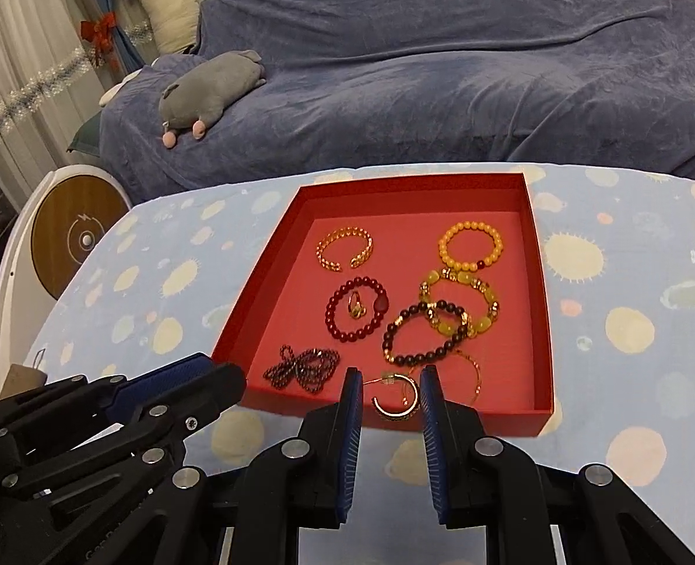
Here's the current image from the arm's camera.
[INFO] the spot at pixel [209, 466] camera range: 25 centimetres
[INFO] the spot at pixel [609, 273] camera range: 26 centimetres
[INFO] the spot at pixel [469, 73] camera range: 76 centimetres
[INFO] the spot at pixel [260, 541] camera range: 5 centimetres
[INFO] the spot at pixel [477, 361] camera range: 25 centimetres
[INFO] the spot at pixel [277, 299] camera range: 35 centimetres
